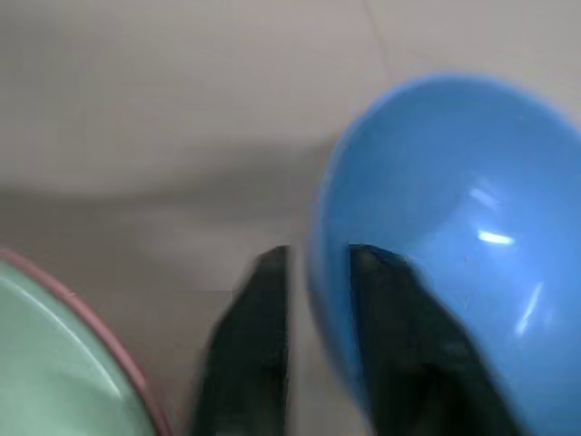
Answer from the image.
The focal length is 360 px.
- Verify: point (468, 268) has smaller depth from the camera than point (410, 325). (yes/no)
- no
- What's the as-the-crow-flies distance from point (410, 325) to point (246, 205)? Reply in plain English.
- The distance is about 9.3 cm.
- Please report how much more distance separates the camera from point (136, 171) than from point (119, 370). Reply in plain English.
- I'd say 5.6 cm.
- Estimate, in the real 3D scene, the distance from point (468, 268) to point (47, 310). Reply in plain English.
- Roughly 14.4 cm in a straight line.
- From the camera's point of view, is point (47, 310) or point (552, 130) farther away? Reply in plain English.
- It would be point (552, 130).
